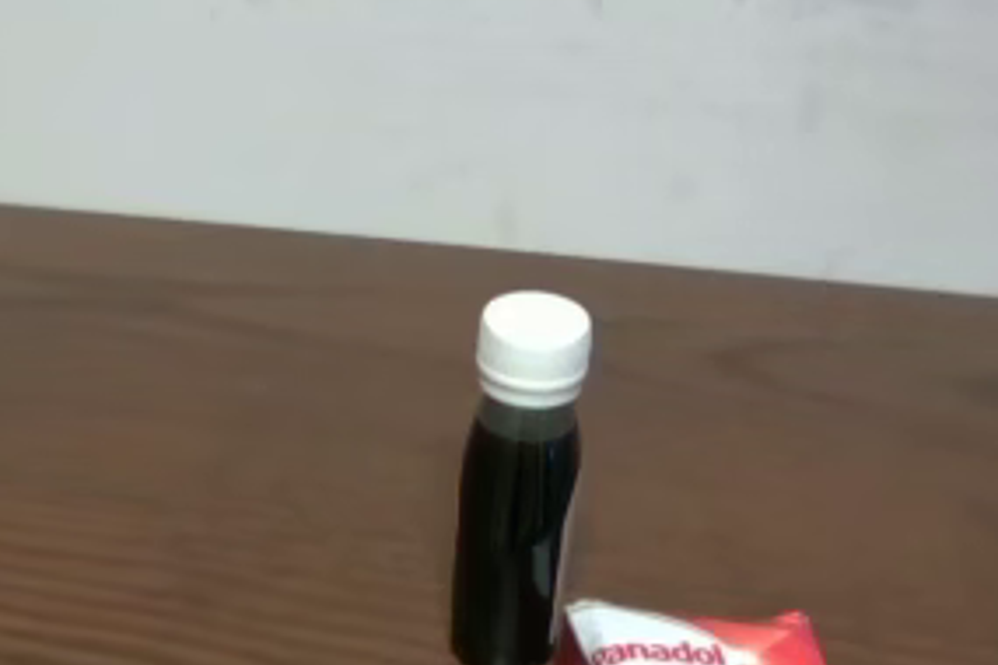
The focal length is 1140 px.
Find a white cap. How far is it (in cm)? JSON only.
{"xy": [530, 323], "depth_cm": 30.1}
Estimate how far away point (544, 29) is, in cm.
55.2
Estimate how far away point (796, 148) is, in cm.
55.8
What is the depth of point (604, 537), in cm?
40.6
